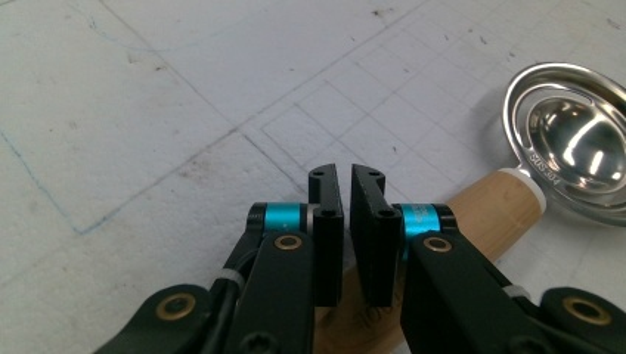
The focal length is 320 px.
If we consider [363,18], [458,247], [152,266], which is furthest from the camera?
[363,18]

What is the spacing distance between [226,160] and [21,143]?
0.07 metres

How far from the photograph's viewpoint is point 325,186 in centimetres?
8.7

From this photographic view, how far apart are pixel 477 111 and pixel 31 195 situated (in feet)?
0.58

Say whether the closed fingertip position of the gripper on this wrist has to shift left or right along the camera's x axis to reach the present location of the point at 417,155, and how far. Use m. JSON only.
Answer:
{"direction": "right", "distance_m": 0.033}

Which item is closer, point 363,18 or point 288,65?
point 288,65

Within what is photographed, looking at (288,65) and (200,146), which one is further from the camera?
(288,65)

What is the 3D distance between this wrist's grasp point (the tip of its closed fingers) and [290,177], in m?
0.02

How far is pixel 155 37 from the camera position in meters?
0.15

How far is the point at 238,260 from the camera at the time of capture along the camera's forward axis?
2.82 inches

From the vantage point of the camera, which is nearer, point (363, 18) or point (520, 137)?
point (520, 137)

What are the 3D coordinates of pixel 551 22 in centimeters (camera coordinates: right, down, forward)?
(14.0, -9.1, 18.7)

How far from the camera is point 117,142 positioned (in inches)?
4.65

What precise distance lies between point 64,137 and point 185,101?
0.147 ft

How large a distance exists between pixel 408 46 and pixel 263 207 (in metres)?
0.12

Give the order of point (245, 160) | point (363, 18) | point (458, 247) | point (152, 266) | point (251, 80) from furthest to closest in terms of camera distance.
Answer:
point (363, 18), point (251, 80), point (245, 160), point (152, 266), point (458, 247)

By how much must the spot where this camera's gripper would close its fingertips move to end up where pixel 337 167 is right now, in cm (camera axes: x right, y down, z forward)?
(0.0, -1.1, 1.0)

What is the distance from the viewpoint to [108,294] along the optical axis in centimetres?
9.3

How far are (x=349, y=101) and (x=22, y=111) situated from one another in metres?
0.13

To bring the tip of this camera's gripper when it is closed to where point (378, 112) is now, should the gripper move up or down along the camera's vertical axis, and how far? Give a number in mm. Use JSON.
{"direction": "up", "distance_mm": 35}

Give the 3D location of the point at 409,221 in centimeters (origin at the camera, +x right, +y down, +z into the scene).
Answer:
(2.4, 1.1, 7.9)

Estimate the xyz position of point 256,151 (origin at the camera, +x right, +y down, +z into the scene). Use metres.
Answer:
(-0.022, -0.010, 0.123)

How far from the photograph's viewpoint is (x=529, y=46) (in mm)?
174

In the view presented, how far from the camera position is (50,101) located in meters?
0.12

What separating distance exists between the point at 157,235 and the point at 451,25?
177 mm

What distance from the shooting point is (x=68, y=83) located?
12.9cm

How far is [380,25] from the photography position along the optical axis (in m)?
0.17
